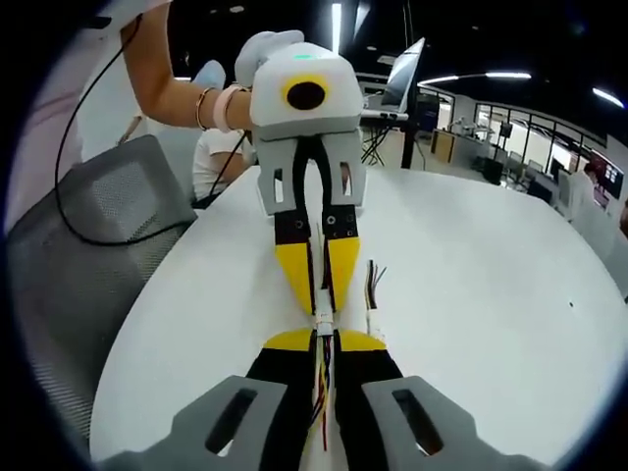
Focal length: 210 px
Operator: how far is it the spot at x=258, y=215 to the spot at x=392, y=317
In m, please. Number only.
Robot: 0.233
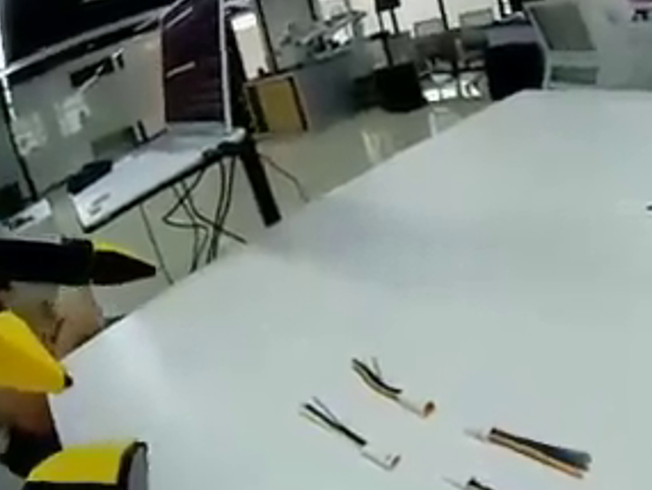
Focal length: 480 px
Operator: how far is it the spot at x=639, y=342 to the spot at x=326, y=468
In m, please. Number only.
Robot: 0.242
